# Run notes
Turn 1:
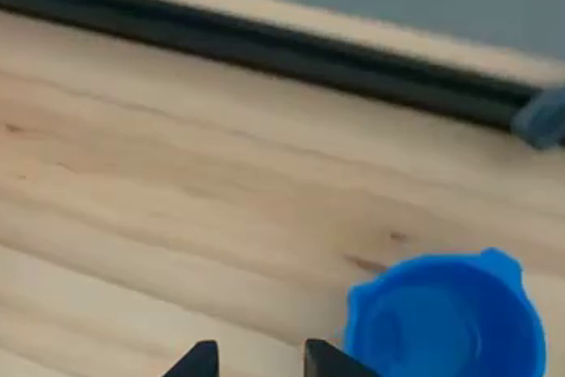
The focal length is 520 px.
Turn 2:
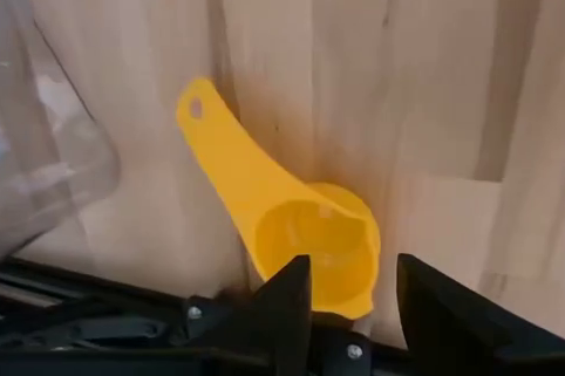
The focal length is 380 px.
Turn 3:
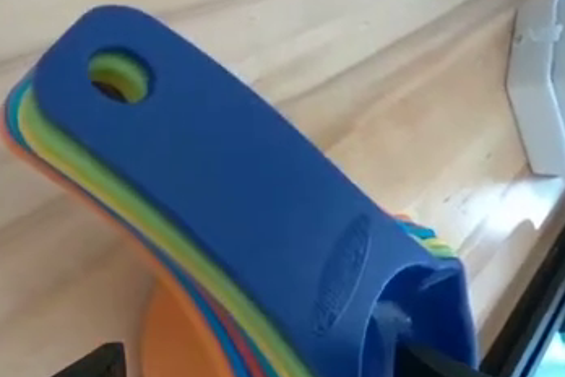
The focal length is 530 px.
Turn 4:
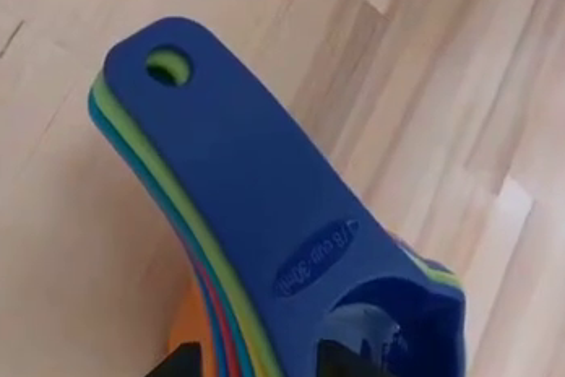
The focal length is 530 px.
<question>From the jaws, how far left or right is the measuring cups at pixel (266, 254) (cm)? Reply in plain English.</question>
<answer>Measured sideways from the fingers, the position of the measuring cups at pixel (266, 254) is 0.2 cm to the right.</answer>
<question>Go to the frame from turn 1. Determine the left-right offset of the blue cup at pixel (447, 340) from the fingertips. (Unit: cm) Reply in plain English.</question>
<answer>The TCP must translate sideways to align with the blue cup at pixel (447, 340), by 10.9 cm to the right.</answer>
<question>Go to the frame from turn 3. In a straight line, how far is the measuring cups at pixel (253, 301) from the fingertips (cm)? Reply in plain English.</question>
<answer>Measured from the fingertips, the measuring cups at pixel (253, 301) is 2.0 cm away.</answer>
